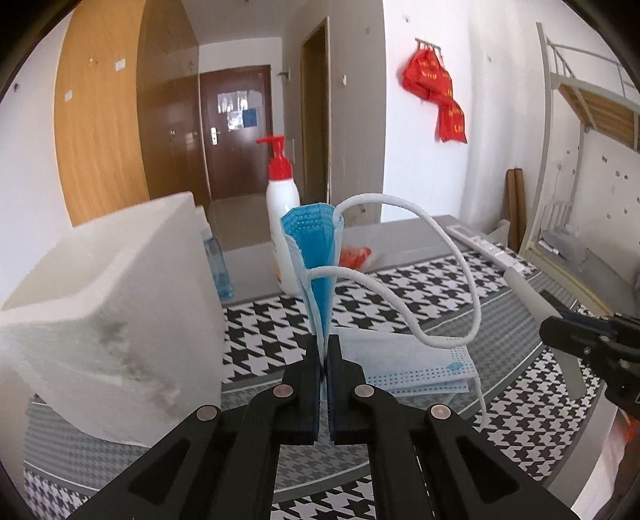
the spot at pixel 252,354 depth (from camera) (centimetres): 24.6
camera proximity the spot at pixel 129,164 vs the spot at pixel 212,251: spot at pixel 212,251
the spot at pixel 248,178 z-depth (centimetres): 337.2
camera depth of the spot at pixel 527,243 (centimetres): 104.5
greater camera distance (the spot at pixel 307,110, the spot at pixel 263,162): spot at pixel 263,162
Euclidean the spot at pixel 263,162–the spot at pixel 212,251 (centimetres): 354.8
